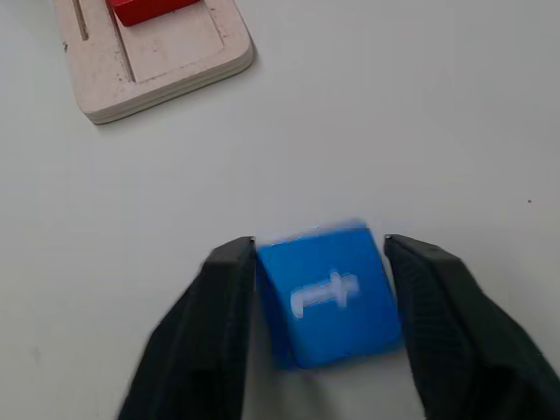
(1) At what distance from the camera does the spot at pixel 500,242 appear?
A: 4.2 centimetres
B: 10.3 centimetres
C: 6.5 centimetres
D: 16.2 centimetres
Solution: B
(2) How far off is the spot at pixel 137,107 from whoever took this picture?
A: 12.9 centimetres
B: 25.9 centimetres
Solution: A
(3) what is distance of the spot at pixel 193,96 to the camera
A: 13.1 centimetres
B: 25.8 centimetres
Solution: A
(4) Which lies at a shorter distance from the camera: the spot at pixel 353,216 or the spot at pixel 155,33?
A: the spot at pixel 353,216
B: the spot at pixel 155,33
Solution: A
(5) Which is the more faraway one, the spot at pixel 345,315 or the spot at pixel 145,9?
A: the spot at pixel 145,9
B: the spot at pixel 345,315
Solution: A
